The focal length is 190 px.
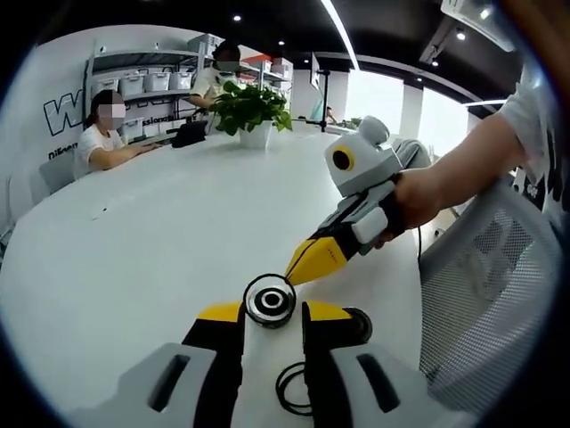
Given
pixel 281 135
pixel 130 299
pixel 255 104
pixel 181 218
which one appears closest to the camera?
pixel 130 299

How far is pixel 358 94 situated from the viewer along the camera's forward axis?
401.3cm

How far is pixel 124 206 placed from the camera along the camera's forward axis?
314 mm

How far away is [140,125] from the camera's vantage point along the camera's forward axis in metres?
1.520

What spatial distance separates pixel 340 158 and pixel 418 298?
0.658 feet

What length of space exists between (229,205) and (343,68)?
563.3 cm

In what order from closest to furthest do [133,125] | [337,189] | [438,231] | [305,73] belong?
[337,189]
[133,125]
[438,231]
[305,73]

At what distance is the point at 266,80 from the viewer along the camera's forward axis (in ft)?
11.303

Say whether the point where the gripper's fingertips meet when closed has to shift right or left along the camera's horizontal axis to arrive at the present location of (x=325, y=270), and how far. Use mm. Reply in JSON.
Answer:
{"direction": "right", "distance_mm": 31}

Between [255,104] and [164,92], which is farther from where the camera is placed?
[164,92]

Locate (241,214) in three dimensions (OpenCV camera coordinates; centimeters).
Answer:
(-6.9, -0.5, 31.7)

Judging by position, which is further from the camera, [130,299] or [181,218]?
[181,218]

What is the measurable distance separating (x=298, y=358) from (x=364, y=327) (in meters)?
0.064

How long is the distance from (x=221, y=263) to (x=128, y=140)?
226.1cm

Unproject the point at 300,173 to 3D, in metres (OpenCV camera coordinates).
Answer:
(0.052, -0.124, 0.523)

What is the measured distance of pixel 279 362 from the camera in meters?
0.124

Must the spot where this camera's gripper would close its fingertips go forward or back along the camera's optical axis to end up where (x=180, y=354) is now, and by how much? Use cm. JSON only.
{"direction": "back", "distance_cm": 6.5}

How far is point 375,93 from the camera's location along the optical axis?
380.3cm

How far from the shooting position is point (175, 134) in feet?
5.972

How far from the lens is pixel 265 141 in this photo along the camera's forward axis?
78.3 cm

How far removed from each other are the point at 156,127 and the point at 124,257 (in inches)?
95.28

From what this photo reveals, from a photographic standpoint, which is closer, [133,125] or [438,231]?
[133,125]

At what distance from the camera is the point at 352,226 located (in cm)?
14.8

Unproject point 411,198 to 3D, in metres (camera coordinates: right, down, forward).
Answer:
(0.146, -0.021, 0.176)

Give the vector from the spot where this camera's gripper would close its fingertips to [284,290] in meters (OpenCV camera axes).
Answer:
(-0.001, 0.010, 0.054)

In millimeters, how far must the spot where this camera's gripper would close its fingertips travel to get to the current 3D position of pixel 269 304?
47

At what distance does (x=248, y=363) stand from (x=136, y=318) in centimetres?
12.4
